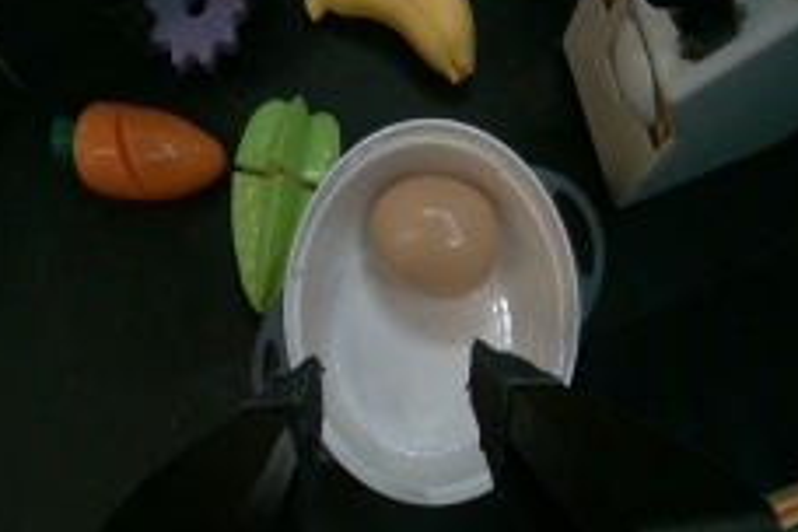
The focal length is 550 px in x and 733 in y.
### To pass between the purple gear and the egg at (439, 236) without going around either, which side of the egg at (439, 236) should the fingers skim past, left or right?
left

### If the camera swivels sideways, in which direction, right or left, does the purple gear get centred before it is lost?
left

